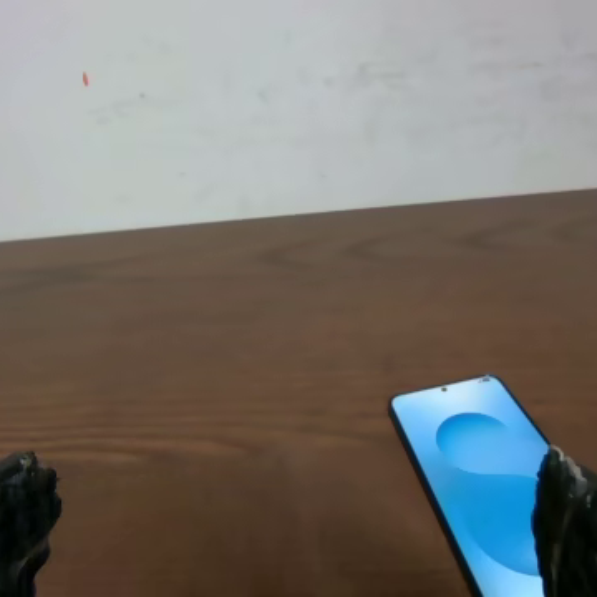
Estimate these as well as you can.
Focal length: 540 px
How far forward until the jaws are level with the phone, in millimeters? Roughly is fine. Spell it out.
one hundred sixty-one millimetres
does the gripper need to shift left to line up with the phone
no
